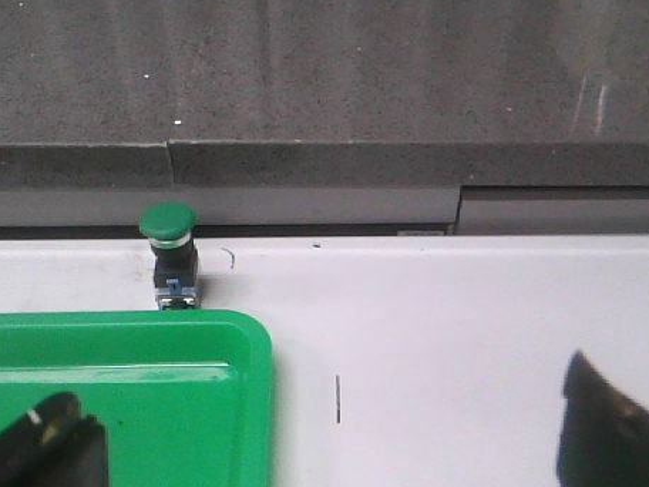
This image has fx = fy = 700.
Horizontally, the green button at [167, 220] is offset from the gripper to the left.
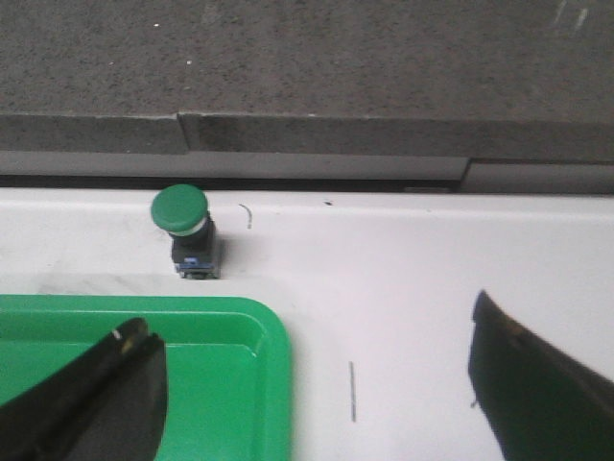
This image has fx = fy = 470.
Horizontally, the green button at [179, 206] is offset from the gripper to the left.
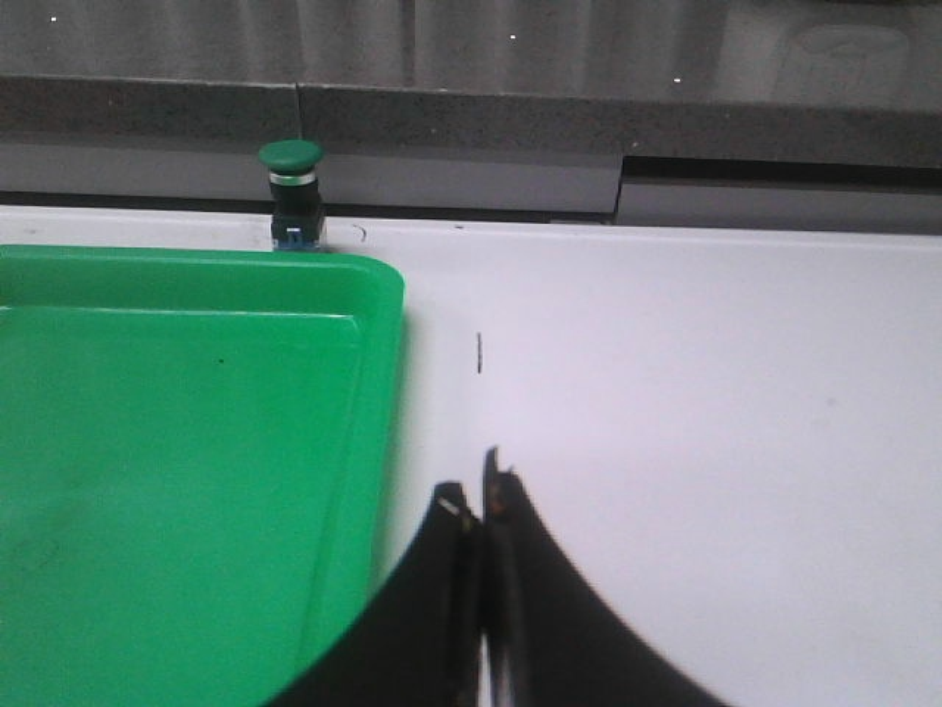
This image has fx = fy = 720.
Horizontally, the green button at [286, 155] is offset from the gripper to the left.
